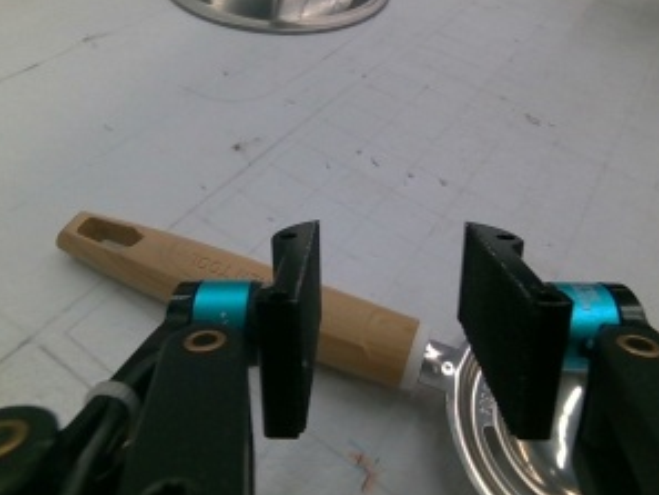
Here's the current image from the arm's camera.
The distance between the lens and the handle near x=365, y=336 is 0.134 m.
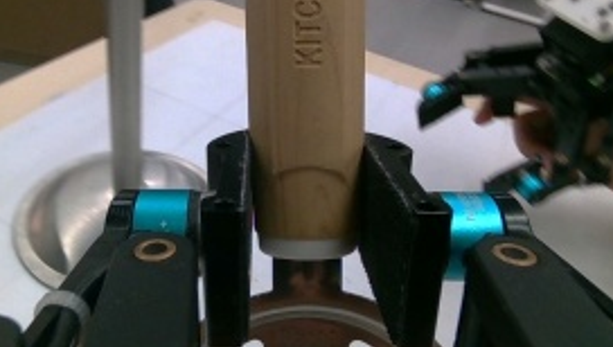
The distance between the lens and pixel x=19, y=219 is 0.307 m.
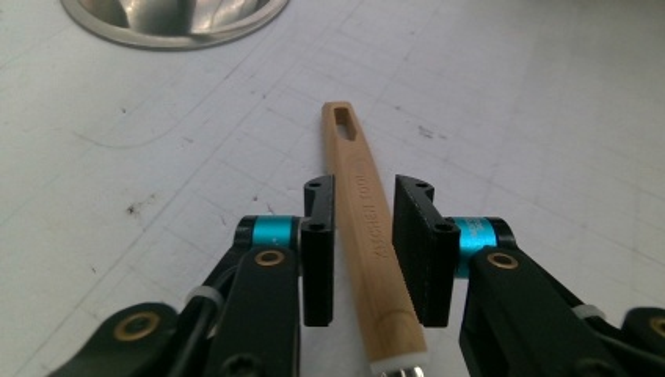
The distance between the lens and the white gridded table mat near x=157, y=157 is 0.159 m.
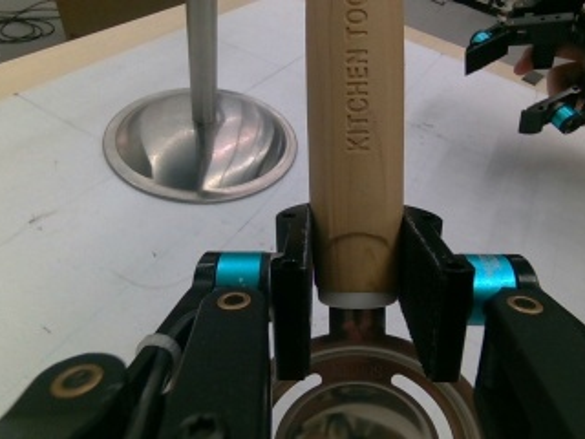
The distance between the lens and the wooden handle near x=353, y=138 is 0.086 m.
